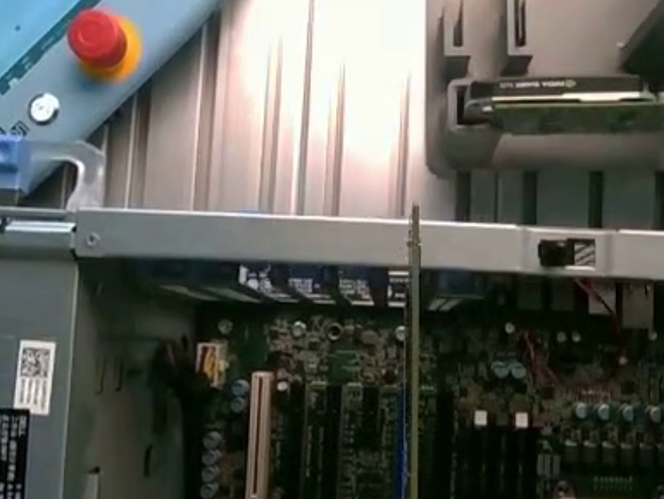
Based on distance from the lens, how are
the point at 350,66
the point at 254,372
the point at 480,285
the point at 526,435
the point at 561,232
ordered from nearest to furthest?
the point at 561,232 < the point at 480,285 < the point at 526,435 < the point at 254,372 < the point at 350,66

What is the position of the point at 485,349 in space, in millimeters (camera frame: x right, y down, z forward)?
(86, 56, 374)

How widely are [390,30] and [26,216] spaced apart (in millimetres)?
260

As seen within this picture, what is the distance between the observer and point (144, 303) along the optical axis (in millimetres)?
311

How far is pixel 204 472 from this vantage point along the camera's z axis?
1.209 feet

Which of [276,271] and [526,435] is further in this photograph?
[526,435]

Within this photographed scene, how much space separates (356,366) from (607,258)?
181mm

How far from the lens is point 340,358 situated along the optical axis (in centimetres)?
38.1

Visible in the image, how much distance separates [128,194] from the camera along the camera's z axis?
426 millimetres

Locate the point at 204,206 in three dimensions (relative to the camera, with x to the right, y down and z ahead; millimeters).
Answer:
(-76, -25, 420)

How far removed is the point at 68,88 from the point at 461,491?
0.315m

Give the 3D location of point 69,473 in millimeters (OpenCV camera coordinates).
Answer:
(-94, 80, 243)

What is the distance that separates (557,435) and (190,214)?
0.241 meters

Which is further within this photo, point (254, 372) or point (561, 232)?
point (254, 372)

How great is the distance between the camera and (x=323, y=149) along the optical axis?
420 millimetres

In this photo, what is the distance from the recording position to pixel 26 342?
0.808ft

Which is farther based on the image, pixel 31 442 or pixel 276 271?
pixel 276 271

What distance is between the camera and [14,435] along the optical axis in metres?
0.242

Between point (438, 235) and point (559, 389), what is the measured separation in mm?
179

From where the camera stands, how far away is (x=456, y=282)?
27.1 centimetres

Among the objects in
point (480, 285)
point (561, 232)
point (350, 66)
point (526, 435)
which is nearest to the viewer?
point (561, 232)

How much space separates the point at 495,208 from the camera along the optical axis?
40.7 cm

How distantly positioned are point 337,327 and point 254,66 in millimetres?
171
